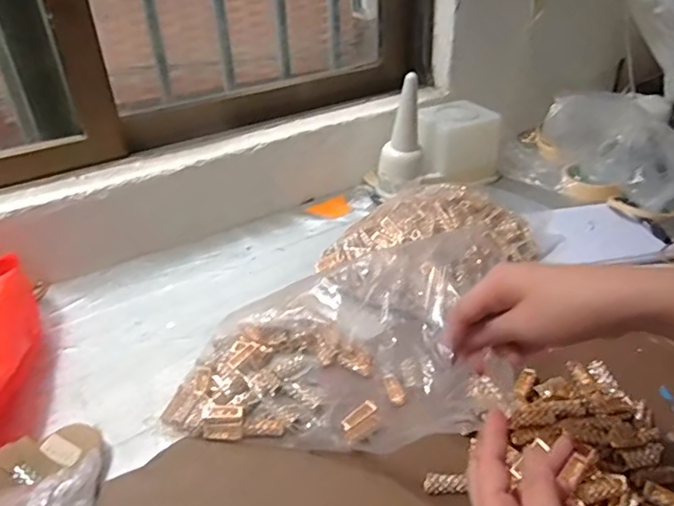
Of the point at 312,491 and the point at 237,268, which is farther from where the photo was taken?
the point at 237,268

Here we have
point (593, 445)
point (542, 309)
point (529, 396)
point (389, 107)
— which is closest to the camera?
point (542, 309)

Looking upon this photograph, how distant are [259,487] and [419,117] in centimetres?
58.3

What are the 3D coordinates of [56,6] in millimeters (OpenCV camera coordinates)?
(-322, -283, 623)

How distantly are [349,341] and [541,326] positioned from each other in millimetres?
254

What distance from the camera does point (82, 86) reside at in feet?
2.21

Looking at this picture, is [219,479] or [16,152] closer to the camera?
[219,479]

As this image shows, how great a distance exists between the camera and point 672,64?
103.0 centimetres

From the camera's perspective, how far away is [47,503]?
354 millimetres

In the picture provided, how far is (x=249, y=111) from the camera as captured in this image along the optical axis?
0.91 meters

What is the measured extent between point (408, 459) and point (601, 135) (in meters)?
0.71

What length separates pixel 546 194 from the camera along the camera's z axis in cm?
86.2

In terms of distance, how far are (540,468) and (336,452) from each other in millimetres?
203

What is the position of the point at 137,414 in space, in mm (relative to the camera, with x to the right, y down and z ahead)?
(-194, 157, 527)

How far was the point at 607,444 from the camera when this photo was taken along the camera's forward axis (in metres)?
0.45

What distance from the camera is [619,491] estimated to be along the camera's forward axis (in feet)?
1.40

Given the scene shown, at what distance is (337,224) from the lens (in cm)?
82.0

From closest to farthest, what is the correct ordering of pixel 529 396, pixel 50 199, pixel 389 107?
1. pixel 529 396
2. pixel 50 199
3. pixel 389 107

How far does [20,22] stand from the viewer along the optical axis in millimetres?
646

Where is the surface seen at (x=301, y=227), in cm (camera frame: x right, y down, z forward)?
(-5.3, -3.8, 81.0)

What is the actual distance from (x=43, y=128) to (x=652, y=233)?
0.81 meters

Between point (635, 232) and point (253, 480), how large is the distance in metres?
0.61

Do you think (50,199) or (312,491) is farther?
(50,199)
